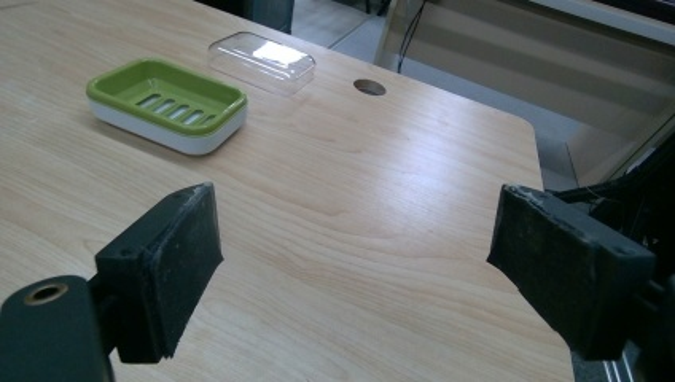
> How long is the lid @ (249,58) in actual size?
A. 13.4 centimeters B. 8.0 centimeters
A
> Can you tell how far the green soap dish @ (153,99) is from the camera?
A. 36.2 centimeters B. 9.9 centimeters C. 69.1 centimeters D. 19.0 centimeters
A
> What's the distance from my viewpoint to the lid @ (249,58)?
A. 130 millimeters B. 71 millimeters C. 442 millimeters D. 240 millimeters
C
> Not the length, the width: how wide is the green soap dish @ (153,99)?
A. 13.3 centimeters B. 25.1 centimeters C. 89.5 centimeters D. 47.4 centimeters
A
